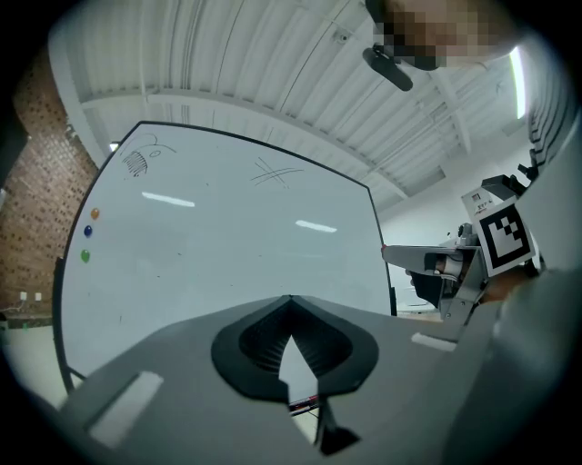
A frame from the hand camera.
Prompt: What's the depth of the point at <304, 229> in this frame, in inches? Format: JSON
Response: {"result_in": 16.9}

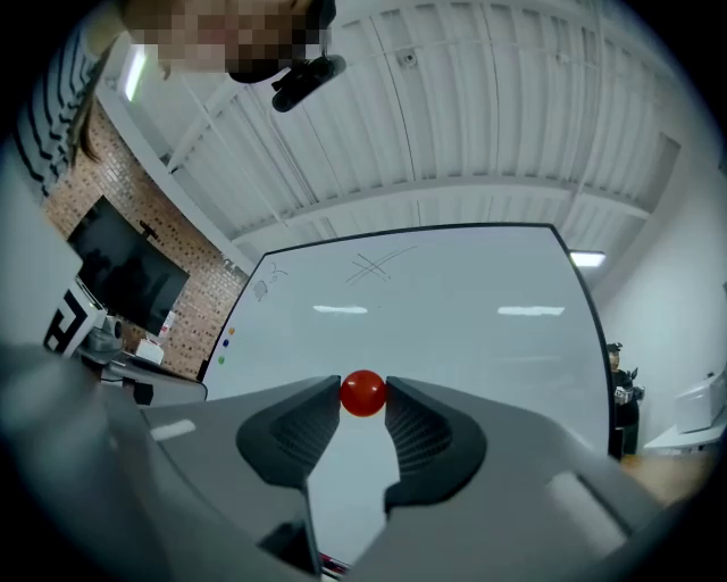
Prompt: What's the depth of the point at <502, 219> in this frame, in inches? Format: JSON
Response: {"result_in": 60.2}

